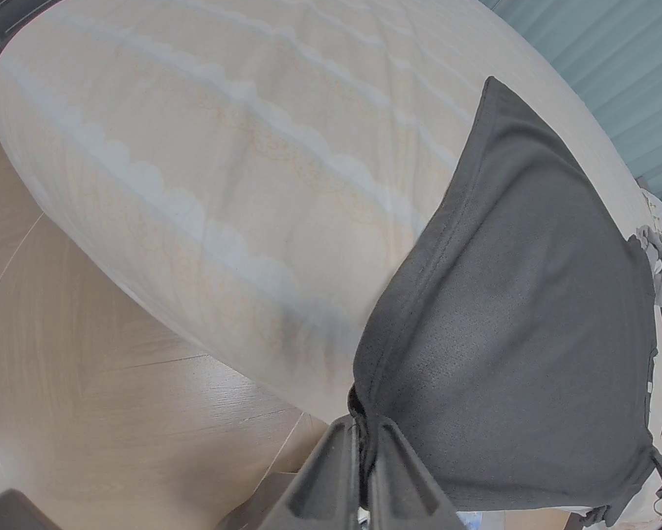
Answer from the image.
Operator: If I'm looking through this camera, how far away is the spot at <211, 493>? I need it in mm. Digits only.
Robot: 365
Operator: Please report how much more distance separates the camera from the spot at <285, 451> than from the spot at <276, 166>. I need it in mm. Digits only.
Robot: 305
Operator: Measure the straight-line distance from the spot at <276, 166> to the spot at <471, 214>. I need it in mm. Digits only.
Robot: 122
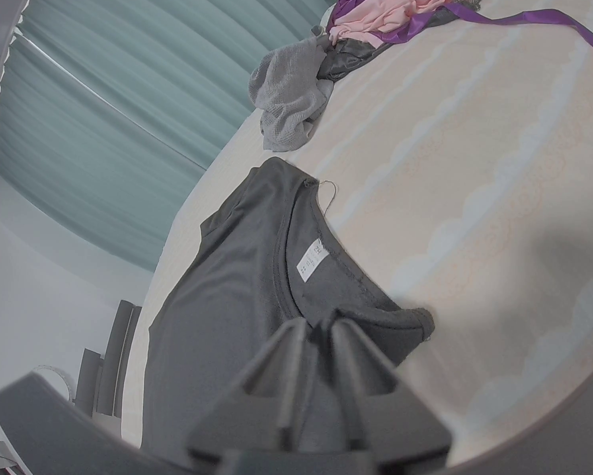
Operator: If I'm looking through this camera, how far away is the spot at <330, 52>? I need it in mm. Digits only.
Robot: 301
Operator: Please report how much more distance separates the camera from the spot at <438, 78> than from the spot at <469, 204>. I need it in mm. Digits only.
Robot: 44
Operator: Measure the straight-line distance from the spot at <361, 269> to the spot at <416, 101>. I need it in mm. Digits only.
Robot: 166
